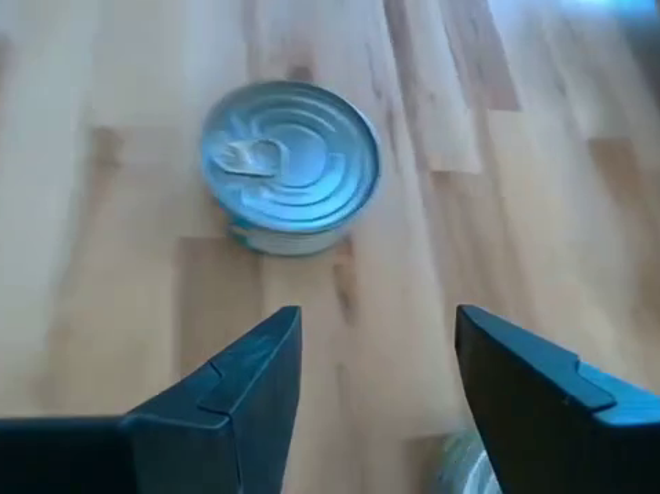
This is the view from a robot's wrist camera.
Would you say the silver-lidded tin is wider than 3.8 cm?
Yes.
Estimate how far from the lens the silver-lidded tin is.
In this image, the depth of the silver-lidded tin is roughly 21.5 cm.
